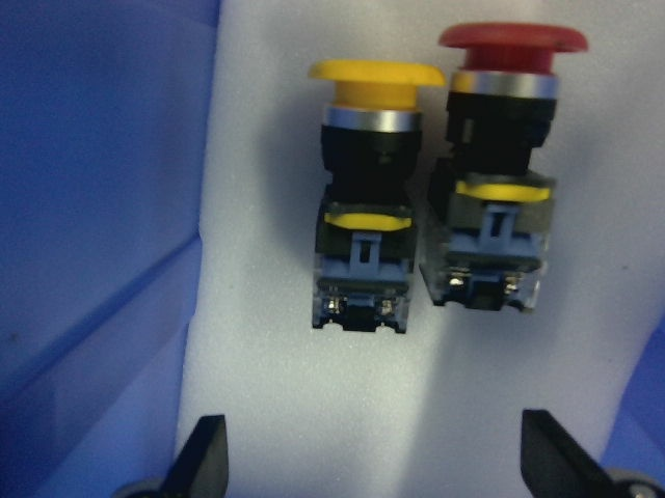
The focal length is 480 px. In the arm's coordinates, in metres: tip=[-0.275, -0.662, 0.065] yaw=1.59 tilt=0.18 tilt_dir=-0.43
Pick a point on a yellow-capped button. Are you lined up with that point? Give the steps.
Yellow-capped button: pixel (367, 196)
Where the gripper would land: (371, 358)
Offset right in the picture ≈ -0.002 m
Offset up in the picture ≈ 0.077 m
Picture right, in the arm's axes = (cos(yaw), sin(yaw)) = (cos(1.59), sin(1.59)) = (-0.019, 1.000)
Picture up, in the arm's axes = (-sin(yaw), cos(yaw)) = (-1.000, -0.019)
Move = offset right × picture right + offset up × picture up = -0.002 × (-0.019, 1.000) + 0.077 × (-1.000, -0.019) = (-0.077, -0.003) m
New position = tip + move = (-0.275, -0.662) + (-0.077, -0.003) = (-0.352, -0.665) m
Distance to move = √((-0.077)² + (-0.003)²) = 0.077 m
Lined up (within 0.02 m)? 0.077 ≥ 0.02, so no
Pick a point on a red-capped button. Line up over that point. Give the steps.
Red-capped button: pixel (500, 175)
Where the gripper would land: (371, 358)
Offset right in the picture ≈ 0.038 m
Offset up in the picture ≈ 0.082 m
Picture right, in the arm's axes = (cos(yaw), sin(yaw)) = (cos(1.59), sin(1.59)) = (-0.019, 1.000)
Picture up, in the arm's axes = (-sin(yaw), cos(yaw)) = (-1.000, -0.019)
Move = offset right × picture right + offset up × picture up = 0.038 × (-0.019, 1.000) + 0.082 × (-1.000, -0.019) = (-0.083, 0.036) m
New position = tip + move = (-0.275, -0.662) + (-0.083, 0.036) = (-0.358, -0.626) m
Distance to move = √((-0.083)² + 0.036²) = 0.090 m
Lined up before moving (within 0.02 m)? 0.090 ≥ 0.02, so no
